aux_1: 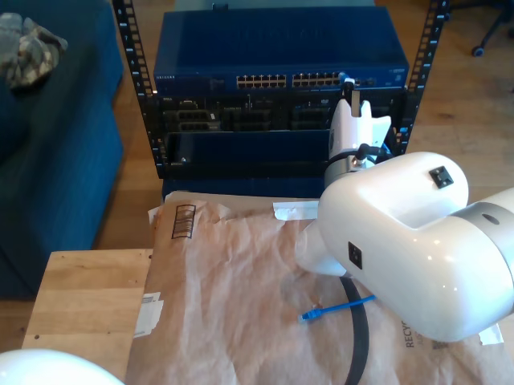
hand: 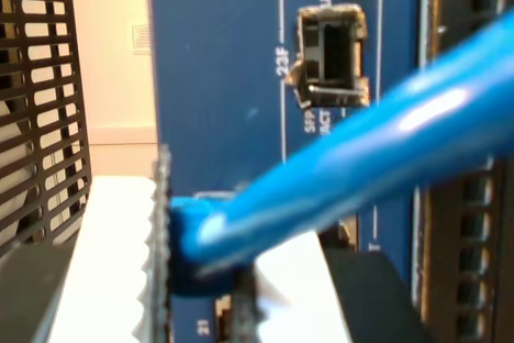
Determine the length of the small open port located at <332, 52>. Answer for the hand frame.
Somewhere around 1.6 centimetres.

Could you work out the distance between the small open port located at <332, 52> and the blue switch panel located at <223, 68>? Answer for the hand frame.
It's about 1.8 centimetres.

